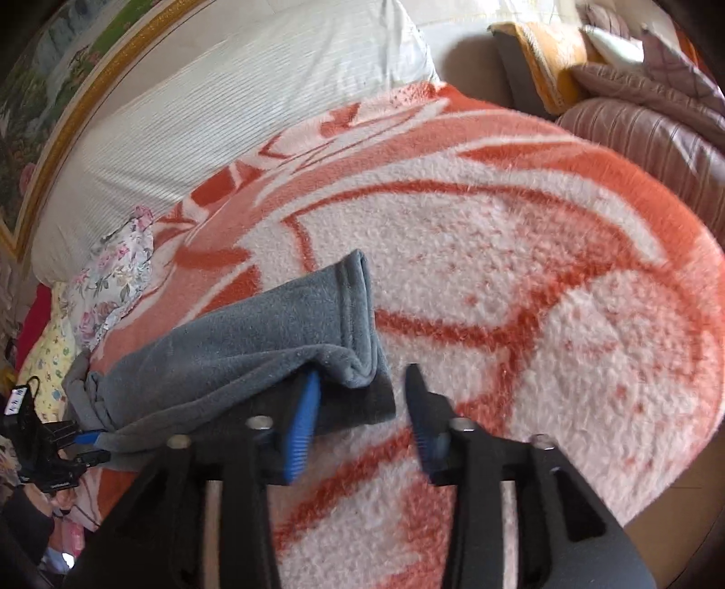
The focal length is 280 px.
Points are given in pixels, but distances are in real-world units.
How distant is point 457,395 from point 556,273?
0.330 ft

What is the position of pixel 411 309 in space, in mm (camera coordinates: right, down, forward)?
(34, 7, 181)

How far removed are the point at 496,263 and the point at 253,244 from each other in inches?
11.85

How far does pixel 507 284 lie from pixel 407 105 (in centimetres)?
54.9

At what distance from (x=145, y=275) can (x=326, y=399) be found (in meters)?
0.674

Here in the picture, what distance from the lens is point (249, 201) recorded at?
45.8 centimetres

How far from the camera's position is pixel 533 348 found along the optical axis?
0.427 ft

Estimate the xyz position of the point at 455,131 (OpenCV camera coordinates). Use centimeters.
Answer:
(13.5, -23.6, 32.6)

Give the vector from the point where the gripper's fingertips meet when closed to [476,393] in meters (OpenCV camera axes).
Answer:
(0.060, 0.014, 0.004)

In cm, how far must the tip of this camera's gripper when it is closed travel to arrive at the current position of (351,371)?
0.9

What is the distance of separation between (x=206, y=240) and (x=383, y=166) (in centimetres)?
34.0

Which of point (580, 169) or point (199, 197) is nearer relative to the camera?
point (580, 169)

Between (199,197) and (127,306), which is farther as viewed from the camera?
(199,197)

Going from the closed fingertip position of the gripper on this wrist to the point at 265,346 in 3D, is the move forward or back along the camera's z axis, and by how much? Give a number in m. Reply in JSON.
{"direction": "forward", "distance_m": 0.059}

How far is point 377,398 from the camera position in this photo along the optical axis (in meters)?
0.140

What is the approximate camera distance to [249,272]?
1.039ft

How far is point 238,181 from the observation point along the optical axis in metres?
0.601

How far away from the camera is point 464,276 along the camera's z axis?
179mm

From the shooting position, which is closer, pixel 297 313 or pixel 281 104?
pixel 297 313

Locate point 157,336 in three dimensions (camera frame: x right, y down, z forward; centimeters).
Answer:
(-31.6, 6.0, 34.7)

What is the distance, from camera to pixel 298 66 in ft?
1.563

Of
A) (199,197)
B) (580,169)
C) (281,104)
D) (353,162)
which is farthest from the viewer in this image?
(199,197)

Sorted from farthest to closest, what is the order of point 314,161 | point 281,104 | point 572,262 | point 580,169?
point 281,104, point 314,161, point 580,169, point 572,262

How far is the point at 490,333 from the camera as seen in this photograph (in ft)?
0.482

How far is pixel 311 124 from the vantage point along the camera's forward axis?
55.5 centimetres

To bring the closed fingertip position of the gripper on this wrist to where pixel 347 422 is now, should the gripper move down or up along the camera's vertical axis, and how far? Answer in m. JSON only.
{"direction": "down", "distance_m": 0.032}

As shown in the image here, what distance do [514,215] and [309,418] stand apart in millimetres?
208
